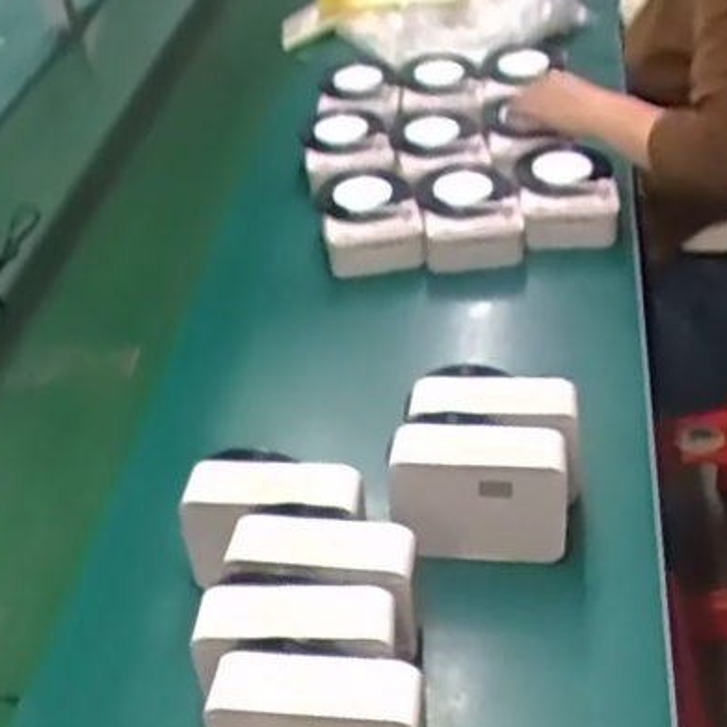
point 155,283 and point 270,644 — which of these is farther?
point 155,283

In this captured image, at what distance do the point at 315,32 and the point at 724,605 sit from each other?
3.250 feet

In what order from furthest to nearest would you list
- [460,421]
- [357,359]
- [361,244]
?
[357,359], [361,244], [460,421]

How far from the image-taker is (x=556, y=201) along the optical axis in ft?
3.749

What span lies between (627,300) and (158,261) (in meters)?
0.529

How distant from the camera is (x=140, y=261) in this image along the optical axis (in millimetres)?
1300

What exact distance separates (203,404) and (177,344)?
0.085 m

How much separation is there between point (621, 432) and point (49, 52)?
1113mm

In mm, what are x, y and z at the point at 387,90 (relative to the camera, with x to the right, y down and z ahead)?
(28, -321, 1325)

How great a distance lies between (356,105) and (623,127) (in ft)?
1.068

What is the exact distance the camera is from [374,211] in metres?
1.147

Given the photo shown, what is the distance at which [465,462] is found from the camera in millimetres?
778

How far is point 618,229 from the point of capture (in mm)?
1168

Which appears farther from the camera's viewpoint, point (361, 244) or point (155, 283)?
point (155, 283)

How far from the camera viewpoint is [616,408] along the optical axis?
44.86 inches

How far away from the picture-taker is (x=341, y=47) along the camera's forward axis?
1641 millimetres

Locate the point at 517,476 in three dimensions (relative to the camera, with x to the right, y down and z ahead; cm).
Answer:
(10.7, 7.9, 77.4)

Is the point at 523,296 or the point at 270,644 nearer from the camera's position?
the point at 270,644

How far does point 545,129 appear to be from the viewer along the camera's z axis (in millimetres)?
1203

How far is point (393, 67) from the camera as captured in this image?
148.8 centimetres

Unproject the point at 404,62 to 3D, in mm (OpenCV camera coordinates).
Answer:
(53, -391, 1468)

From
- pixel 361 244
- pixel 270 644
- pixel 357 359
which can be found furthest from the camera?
pixel 357 359

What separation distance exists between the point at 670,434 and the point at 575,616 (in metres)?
0.564
